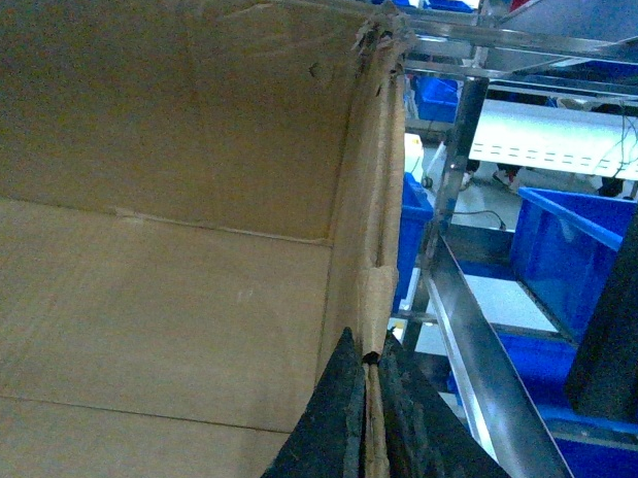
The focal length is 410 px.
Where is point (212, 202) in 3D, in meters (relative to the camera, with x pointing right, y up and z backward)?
(-0.081, 0.028, -0.316)

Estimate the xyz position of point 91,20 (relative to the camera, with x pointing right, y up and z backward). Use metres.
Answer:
(-0.119, 0.114, -0.218)

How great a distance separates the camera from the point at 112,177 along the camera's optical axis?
0.309m

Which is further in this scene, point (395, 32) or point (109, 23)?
point (109, 23)

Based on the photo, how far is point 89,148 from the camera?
290 millimetres

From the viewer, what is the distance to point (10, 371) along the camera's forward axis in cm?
25.8

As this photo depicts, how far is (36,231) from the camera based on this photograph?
1.067 ft

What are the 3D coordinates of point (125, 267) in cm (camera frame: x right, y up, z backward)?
(-14.6, -2.1, -31.3)

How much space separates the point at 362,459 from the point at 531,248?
838 mm

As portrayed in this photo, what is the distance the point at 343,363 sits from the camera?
8.1cm

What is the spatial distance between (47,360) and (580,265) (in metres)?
0.687

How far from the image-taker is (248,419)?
0.251m

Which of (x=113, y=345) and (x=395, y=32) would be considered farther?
(x=113, y=345)

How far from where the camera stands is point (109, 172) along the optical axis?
306mm

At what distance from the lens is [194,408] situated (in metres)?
0.253

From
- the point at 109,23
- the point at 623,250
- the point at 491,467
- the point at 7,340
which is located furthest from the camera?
the point at 623,250

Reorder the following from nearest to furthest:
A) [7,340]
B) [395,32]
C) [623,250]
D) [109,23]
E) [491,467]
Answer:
[491,467] < [395,32] < [109,23] < [7,340] < [623,250]

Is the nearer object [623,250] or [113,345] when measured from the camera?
[113,345]

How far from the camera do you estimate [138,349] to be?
0.274 m

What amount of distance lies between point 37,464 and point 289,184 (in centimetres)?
21.8

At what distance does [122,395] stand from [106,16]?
0.215 meters

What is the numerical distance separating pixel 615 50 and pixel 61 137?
42.3 cm
